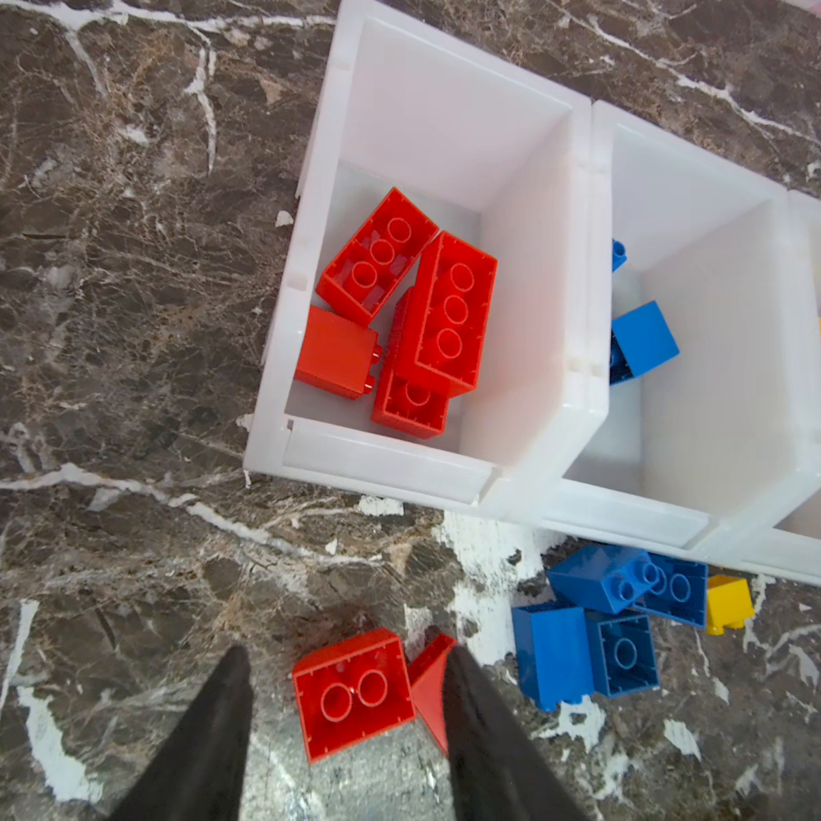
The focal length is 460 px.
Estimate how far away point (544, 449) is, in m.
0.188
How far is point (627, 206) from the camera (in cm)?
25.4
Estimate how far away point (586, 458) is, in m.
0.267
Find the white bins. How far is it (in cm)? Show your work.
Position in the image: (422, 468)
Opposite edges: (411, 501), (501, 60)
Size in the image = sqrt((501 - 411)**2 + (501 - 60)**2) = 450 px
Real size ~ 18.4 cm
Depth = focal length * real size / size in the image = 460 * 18.4 / 450 = 18.8 cm
